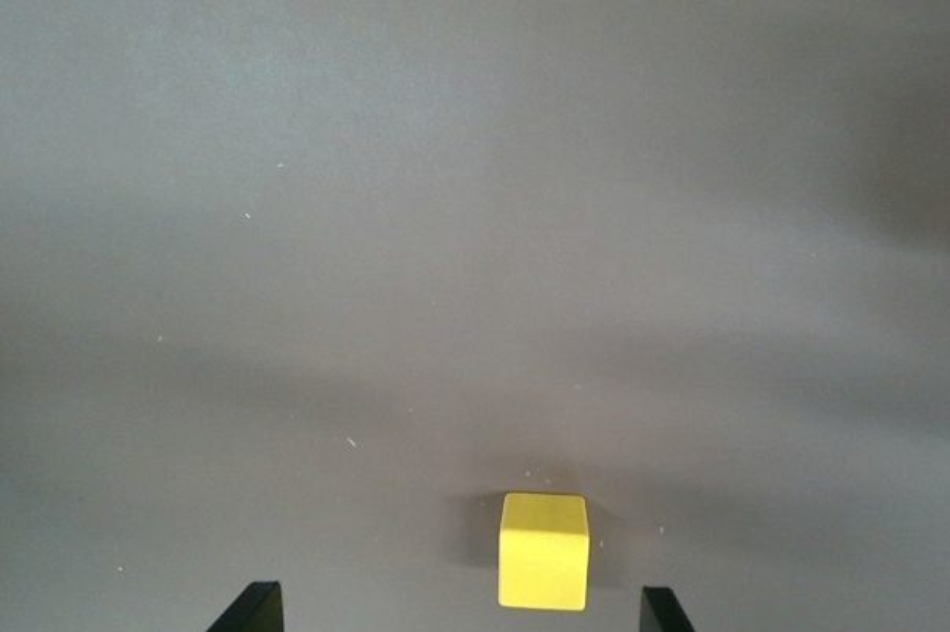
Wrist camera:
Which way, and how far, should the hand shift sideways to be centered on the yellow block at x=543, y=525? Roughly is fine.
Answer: 3 cm to the right.
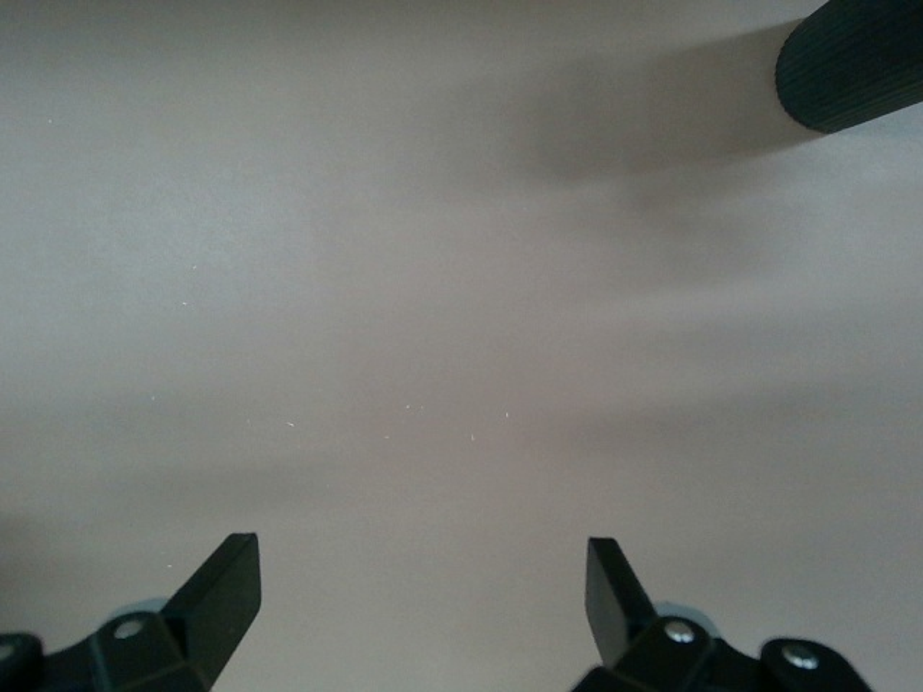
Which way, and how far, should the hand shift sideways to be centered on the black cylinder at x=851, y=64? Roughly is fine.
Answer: 27 cm to the right.
